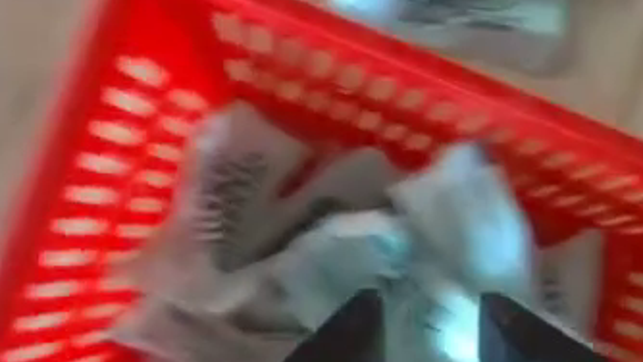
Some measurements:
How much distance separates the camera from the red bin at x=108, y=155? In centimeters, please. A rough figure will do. 13 cm
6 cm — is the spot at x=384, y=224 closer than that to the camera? no
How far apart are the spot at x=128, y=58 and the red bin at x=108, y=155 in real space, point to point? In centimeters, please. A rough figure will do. 2 cm
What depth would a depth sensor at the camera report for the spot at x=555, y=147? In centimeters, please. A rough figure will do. 13 cm
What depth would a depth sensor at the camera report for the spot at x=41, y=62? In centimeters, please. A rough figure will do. 18 cm
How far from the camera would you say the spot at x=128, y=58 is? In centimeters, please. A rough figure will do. 13 cm
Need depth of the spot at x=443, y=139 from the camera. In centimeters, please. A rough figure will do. 14 cm
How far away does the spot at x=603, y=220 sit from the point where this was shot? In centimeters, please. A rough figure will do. 16 cm
